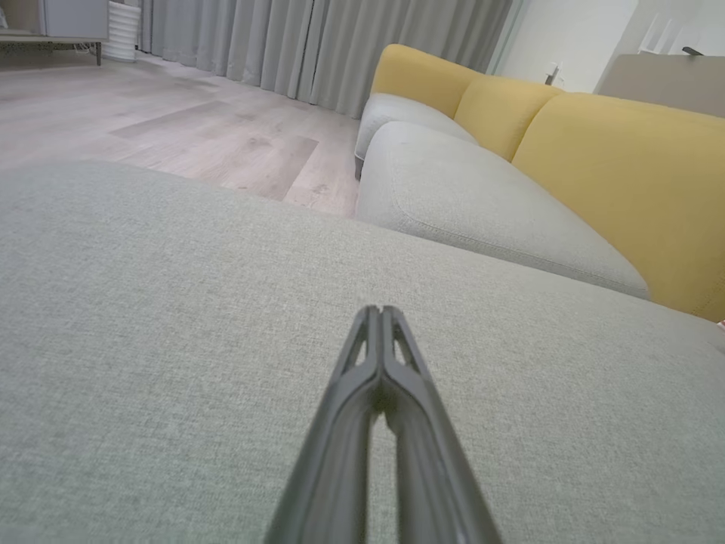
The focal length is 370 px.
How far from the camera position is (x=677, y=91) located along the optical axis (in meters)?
1.192

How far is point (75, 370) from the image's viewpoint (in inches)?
6.55

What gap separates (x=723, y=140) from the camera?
0.694 meters

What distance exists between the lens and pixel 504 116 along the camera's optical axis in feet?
5.706

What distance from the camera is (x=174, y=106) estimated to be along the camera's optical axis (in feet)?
6.623

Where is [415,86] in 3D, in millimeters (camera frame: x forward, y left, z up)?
(2578, -369, 1282)

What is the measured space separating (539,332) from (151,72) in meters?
3.176

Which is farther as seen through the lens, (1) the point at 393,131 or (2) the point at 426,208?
(1) the point at 393,131

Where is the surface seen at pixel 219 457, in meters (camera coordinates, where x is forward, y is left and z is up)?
(0.150, 0.059, -0.077)

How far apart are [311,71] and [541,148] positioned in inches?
101.19

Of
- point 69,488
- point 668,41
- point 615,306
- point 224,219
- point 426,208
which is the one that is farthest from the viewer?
point 668,41

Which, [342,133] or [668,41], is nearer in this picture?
[668,41]

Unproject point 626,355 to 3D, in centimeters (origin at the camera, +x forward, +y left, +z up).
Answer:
(30.7, -23.1, -7.3)

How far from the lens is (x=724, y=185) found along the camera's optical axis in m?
0.647

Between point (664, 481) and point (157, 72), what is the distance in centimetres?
330.0

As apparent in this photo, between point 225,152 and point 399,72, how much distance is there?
1520mm

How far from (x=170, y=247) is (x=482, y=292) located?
0.859 feet

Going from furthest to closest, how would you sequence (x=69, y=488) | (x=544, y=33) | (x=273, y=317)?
(x=544, y=33)
(x=273, y=317)
(x=69, y=488)

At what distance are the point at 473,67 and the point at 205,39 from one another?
7.591 feet

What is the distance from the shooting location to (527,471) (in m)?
0.180

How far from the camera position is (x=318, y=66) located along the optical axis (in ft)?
10.744

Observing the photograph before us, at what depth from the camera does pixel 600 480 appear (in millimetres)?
187

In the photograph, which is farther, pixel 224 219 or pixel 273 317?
pixel 224 219
